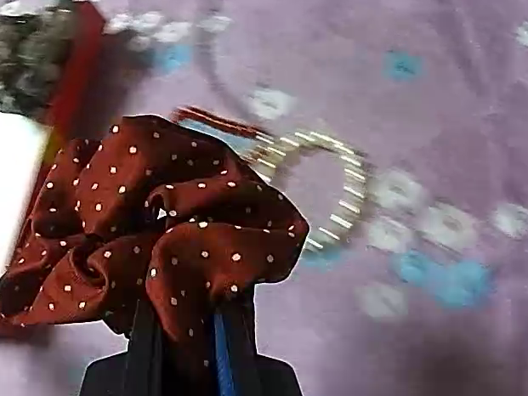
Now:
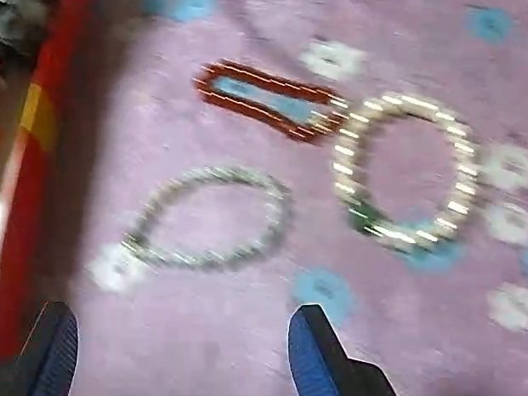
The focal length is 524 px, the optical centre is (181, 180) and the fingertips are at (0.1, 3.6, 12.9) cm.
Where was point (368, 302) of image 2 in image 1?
[265, 292]
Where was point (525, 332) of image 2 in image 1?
[385, 321]
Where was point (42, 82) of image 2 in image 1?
[53, 123]
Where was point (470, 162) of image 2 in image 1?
[359, 186]
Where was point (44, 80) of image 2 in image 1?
[55, 121]
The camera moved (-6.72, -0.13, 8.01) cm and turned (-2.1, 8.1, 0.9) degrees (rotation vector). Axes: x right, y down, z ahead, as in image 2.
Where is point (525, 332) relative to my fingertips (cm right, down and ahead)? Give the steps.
In image 1: (385, 321)
Lens distortion: too large to triangulate
Depth ~ 16.4 cm
Right of the camera ~ 13.2 cm
Down from the camera ~ 5.9 cm
Offset = (right, down, depth) - fingertips = (13.2, 5.9, 16.4) - (0.1, 3.6, 12.9) = (13.1, 2.3, 3.5) cm
Between the fingers? no
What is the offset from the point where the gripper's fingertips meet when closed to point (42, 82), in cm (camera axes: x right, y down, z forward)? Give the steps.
In image 1: (53, 123)
Lens distortion: small
With the camera's turn undone = (53, 123) rotated by (2.1, -8.1, -0.9) degrees = (-31, 103)
Parallax in x = -31 - 42 = -73 px
Pixels from centre = -31 - 181 = -212 px
Depth = (focal length * move right - pixels from centre * move ahead) / parallax = (524 * (-6.72) - (-212) * 8.01) / (-73) = (-3521.28 - (-1698.12)) / (-73) = -1823.16 / (-73) = 25.0 cm
Right of the camera ~ -6.9 cm
Down from the camera ~ -4.8 cm
Offset = (right, down, depth) - fingertips = (-6.9, -4.8, 25.0) - (0.1, 3.6, 12.9) = (-7.0, -8.4, 12.1) cm
Between the fingers? no
